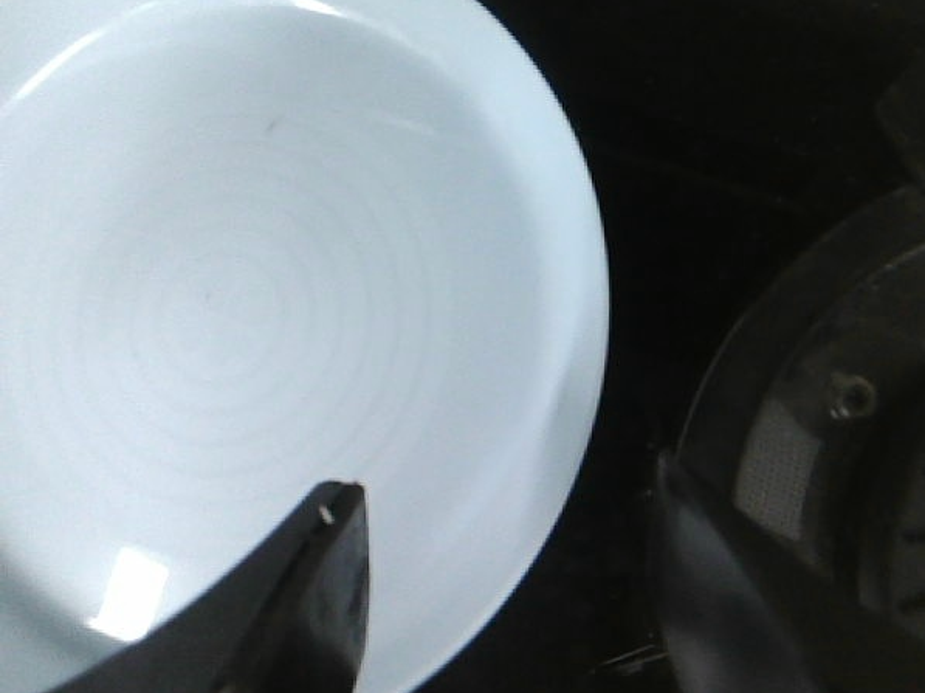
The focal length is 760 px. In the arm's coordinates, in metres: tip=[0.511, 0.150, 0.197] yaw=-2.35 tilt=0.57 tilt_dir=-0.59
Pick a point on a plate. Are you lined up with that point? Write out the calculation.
Plate: at (304, 256)
Going straight down, the gripper lands at: (536, 516)
Offset right in the image ≈ -0.057 m
Offset up in the image ≈ 0.063 m
Image right, in the arm's axes = (cos(yaw), sin(yaw)) = (cos(-2.35), sin(-2.35)) = (-0.703, -0.711)
Image up, in the arm's axes = (-sin(yaw), cos(yaw)) = (0.711, -0.703)
Move = offset right × image right + offset up × image up = -0.057 × (-0.703, -0.711) + 0.063 × (0.711, -0.703) = (0.085, -0.004) m
Goal = tip + move = (0.511, 0.150) + (0.085, -0.004) = (0.596, 0.146) m
Length of the move = √(0.085² + (-0.004)²) = 0.085 m
Lined up (within 0.02 m)? 0.085 ≥ 0.02, so no
